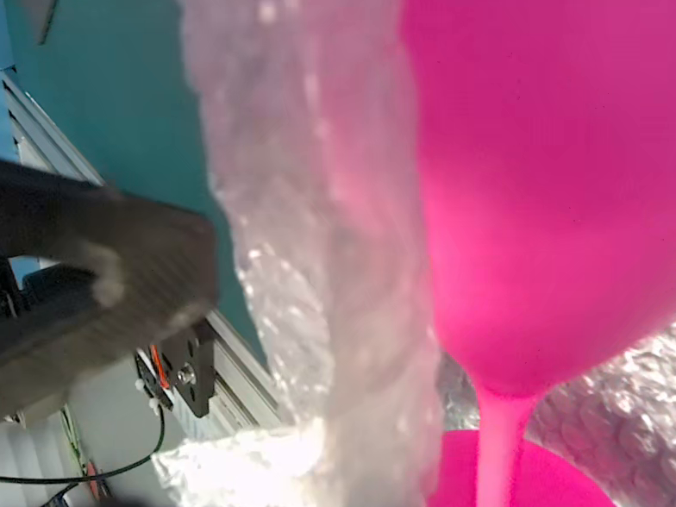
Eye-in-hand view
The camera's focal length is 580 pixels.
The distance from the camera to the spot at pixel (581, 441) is 0.159 m.
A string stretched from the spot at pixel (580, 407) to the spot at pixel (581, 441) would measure 0.010 m.
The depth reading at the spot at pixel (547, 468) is 0.138 m.
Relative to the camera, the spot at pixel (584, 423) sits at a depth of 0.157 m.
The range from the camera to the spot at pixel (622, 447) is 0.150 m.
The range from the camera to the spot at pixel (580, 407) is 0.156 m.
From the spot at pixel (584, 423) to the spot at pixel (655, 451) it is 0.018 m.
